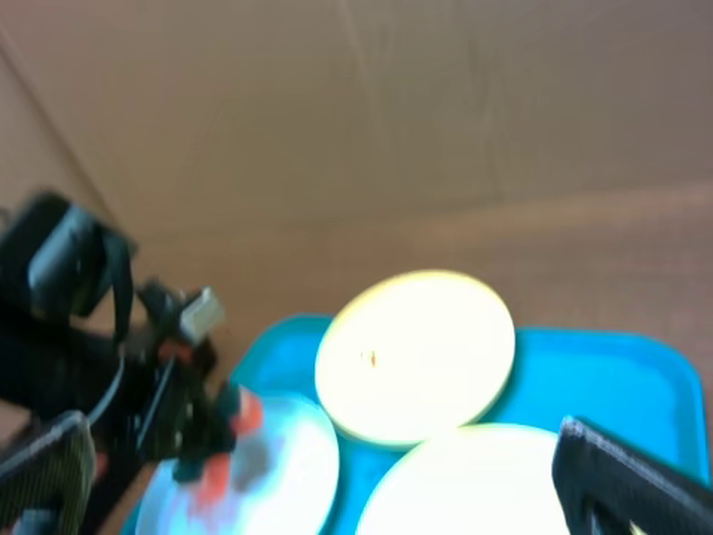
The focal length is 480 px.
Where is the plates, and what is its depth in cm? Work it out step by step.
Pixel: (416, 355)
Edge pixels: (320, 395), (510, 315)
Span in pixels = √((510 - 320)² + (395 - 315)²) = 206 px
Real span ≈ 18.3 cm
Depth = focal length · real span / span in pixels = 480 · 18.3 / 206 = 42.6 cm
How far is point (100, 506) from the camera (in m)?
0.457
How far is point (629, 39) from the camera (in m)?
0.469
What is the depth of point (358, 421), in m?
0.412
